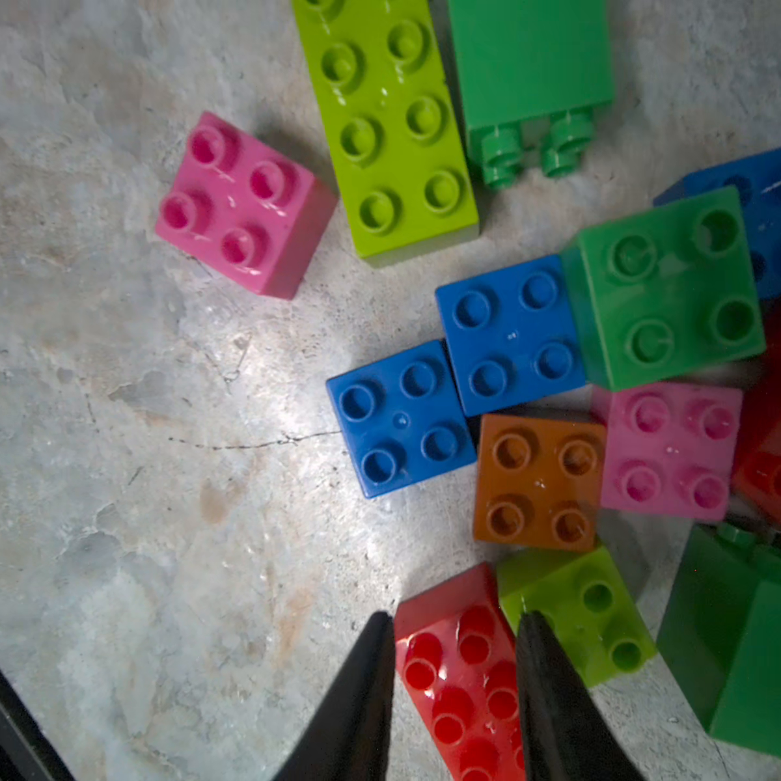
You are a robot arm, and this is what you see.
Excluding the object nearer the left edge of the view, which one remains, the single pink brick seen at (243, 203) or the red oblong brick seen at (458, 675)?
=> the red oblong brick
If you read the image row by row starting at the bottom edge, which of the red oblong brick seen at (458, 675) or the single pink brick seen at (243, 203) comes up first?
=> the red oblong brick
Suppose the single pink brick seen at (243, 203) gets nudged to the left in the picture; would it end up more centred?
=> no
